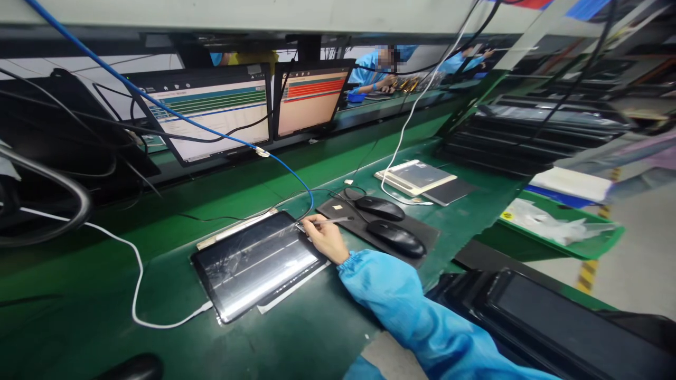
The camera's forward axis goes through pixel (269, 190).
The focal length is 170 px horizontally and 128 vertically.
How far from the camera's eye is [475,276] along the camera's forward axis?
1.490 ft

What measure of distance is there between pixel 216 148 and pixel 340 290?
2.037 ft

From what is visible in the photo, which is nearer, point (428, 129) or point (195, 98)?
point (195, 98)

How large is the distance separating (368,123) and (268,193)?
89.2cm

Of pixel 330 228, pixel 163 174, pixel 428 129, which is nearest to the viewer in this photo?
pixel 330 228

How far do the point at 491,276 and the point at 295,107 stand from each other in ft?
2.89

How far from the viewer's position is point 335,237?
1.015ft

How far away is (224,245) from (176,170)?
0.39 meters

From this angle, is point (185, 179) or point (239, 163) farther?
point (239, 163)

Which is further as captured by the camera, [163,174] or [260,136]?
[260,136]

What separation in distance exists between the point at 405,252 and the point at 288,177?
388 mm

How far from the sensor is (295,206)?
454 mm

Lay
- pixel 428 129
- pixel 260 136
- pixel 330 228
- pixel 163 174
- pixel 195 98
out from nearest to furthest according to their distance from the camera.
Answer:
pixel 330 228
pixel 195 98
pixel 163 174
pixel 260 136
pixel 428 129

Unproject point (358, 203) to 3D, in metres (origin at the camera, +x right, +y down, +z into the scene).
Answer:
(0.236, 0.047, 0.440)

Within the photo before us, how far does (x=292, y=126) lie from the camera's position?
70.6cm

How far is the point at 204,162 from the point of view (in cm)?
61.7

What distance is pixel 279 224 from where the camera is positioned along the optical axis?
386 millimetres

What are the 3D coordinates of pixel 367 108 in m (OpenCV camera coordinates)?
(1.005, -1.110, 1.709)

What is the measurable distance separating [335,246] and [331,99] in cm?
78.7

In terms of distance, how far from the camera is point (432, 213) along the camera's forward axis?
44.0cm

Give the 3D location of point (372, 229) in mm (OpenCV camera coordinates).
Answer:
(234, 119, 378)

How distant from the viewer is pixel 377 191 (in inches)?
19.93

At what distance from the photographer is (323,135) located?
33.12 inches
